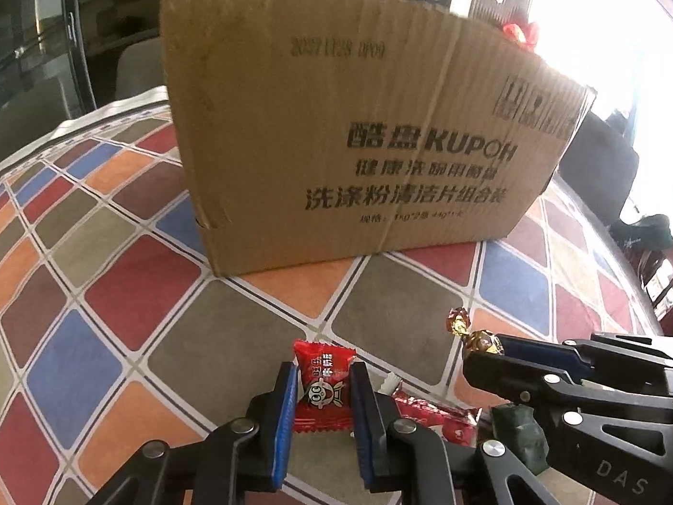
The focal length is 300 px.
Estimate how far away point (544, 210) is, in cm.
25.6
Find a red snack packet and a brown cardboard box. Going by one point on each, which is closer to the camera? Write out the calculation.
Red snack packet: at (324, 364), depth ~ 12.0 cm
Brown cardboard box: at (340, 124), depth ~ 9.9 cm
Compare the depths: 9.9 < 12.0
Closer: brown cardboard box
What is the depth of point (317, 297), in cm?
16.7
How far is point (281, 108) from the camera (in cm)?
8.8
